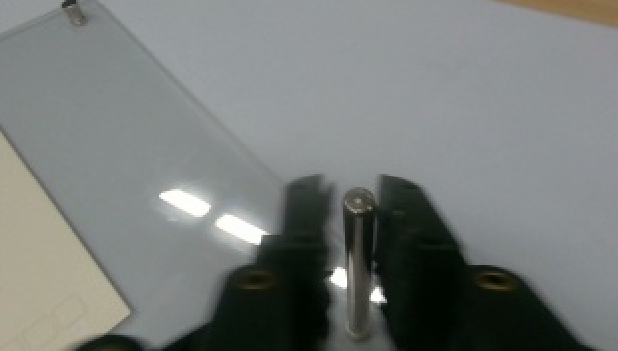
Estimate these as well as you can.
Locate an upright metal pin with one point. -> (359, 274)
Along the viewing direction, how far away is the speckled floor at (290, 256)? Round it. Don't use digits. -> no speckled floor in view
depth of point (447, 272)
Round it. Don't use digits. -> seven centimetres
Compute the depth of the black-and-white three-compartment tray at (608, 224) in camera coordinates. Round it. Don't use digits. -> no black-and-white three-compartment tray in this image
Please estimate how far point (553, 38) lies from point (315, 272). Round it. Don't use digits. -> twenty centimetres
